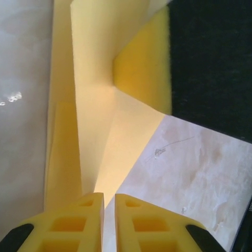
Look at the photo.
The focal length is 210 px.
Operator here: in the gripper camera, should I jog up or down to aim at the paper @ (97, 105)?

up

